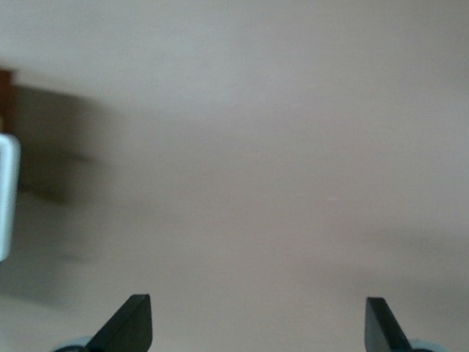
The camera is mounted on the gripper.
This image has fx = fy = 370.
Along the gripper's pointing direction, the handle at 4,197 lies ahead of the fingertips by 27.8 cm.
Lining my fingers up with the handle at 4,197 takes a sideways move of 32.8 cm left.
